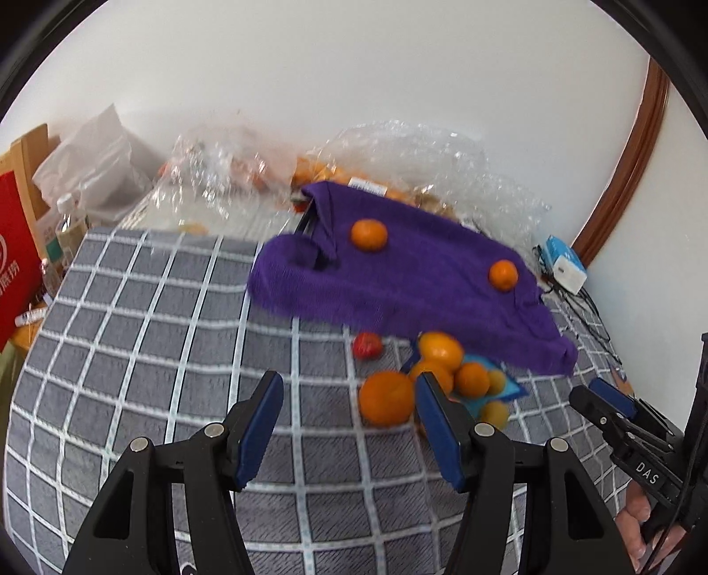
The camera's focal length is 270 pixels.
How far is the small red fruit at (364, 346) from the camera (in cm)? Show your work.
Physical size ≈ 2.4 cm
Edge pixels: (352, 346), (382, 346)
Size in pixels = 382 − 352 = 30 px
Depth = focal length × physical size ÷ size in pixels = 270 × 2.4 ÷ 30 = 21.6 cm
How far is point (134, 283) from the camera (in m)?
0.189
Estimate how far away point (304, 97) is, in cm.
35.2
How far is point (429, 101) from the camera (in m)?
0.359
